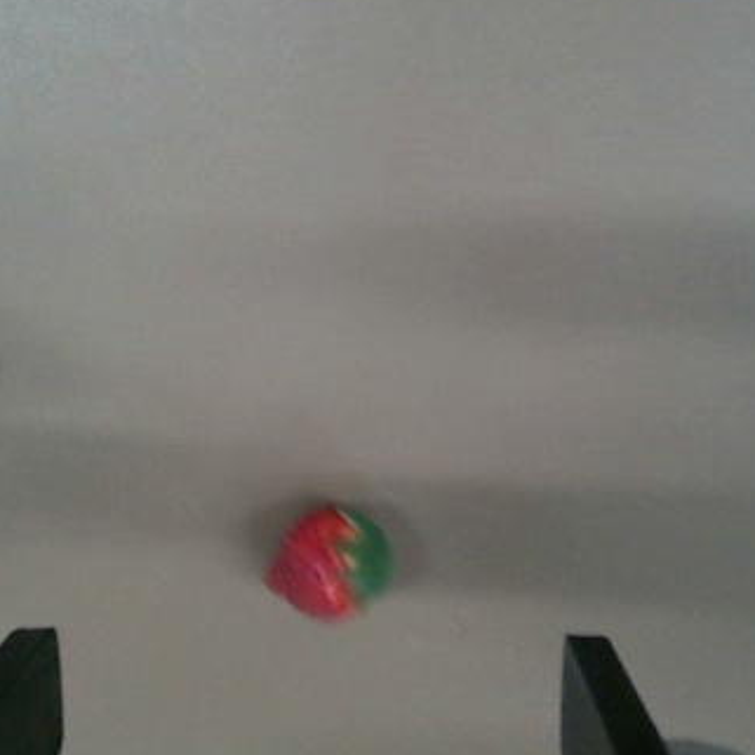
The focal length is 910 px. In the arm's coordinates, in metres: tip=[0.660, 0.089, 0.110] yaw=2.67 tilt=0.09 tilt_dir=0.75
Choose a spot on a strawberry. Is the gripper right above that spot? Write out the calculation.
Strawberry: at (330, 560)
Going straight down, the gripper lands at: (351, 448)
Gap right in the picture ≈ -0.006 m
Gap up in the picture ≈ -0.026 m
Picture right, in the arm's axes = (cos(yaw), sin(yaw)) = (cos(2.67), sin(2.67)) = (-0.891, 0.454)
Picture up, in the arm's axes = (-sin(yaw), cos(yaw)) = (-0.454, -0.891)
Move = gap right × picture right + gap up × picture up = -0.006 × (-0.891, 0.454) + (-0.026) × (-0.454, -0.891) = (0.017, 0.020) m
Goal = tip + move = (0.660, 0.089) + (0.017, 0.020) = (0.677, 0.109) m
Distance to move = √(0.017² + 0.020²) = 0.026 m
Lined up (within 0.02 m)? 0.026 ≥ 0.02, so no
